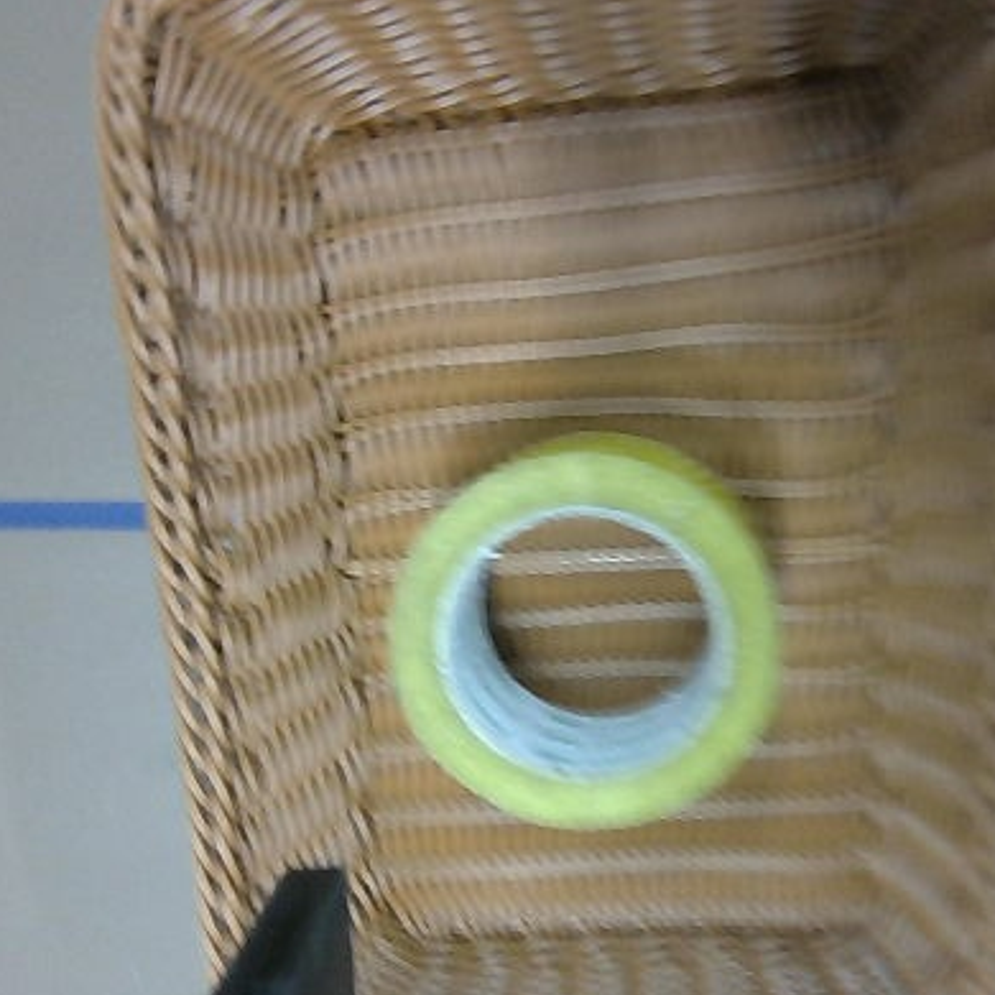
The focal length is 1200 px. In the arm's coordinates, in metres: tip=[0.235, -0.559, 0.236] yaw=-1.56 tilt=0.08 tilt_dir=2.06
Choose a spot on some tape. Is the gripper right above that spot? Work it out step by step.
Tape: at (588, 633)
Spot straight below the gripper: (720, 579)
Offset right in the image ≈ -0.043 m
Offset up in the image ≈ -0.030 m
Image right, in the arm's axes = (cos(yaw), sin(yaw)) = (cos(-1.56), sin(-1.56)) = (0.011, -1.000)
Image up, in the arm's axes = (-sin(yaw), cos(yaw)) = (1.000, 0.011)
Move = offset right × image right + offset up × image up = -0.043 × (0.011, -1.000) + (-0.030) × (1.000, 0.011) = (-0.030, 0.043) m
New position = tip + move = (0.235, -0.559) + (-0.030, 0.043) = (0.205, -0.516) m
Distance to move = √((-0.030)² + 0.043²) = 0.052 m
Lined up (within 0.02 m)? 0.052 ≥ 0.02, so no
